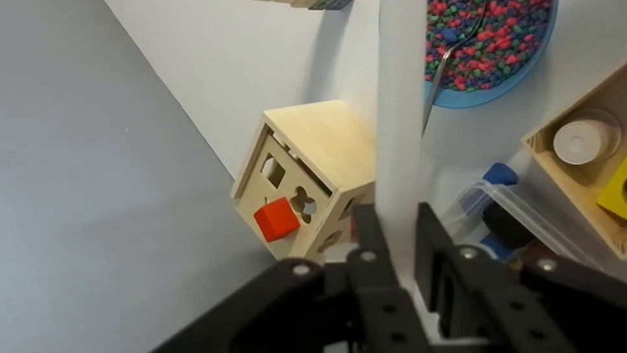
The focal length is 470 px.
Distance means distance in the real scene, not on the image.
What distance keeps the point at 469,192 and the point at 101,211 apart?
526mm

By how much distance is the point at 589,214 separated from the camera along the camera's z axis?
0.412 meters

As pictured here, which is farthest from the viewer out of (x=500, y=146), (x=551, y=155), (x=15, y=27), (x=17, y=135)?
(x=15, y=27)

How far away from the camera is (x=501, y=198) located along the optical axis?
41.8 cm

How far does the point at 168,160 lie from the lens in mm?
837

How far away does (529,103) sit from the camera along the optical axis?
479mm

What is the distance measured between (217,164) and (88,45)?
36.2 centimetres

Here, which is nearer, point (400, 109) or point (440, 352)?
point (440, 352)

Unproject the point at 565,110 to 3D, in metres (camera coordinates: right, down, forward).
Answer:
(0.213, -0.056, 0.404)

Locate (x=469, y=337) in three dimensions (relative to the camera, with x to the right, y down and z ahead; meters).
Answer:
(0.035, 0.036, 0.107)

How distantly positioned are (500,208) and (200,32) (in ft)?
1.983

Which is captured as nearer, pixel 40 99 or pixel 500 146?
pixel 500 146

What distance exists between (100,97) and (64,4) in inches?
11.39

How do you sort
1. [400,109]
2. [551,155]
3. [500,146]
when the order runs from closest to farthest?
[400,109]
[551,155]
[500,146]

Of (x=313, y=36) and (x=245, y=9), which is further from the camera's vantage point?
(x=245, y=9)

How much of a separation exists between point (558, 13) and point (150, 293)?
0.590 meters

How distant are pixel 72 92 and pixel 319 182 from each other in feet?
1.800

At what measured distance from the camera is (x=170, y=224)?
2.442ft

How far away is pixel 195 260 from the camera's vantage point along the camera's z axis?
72.0 centimetres

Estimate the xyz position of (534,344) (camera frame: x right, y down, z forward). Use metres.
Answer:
(0.040, 0.030, 0.086)

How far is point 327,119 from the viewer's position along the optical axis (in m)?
0.601

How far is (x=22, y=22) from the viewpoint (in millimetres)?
893

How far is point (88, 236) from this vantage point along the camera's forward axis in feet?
2.195
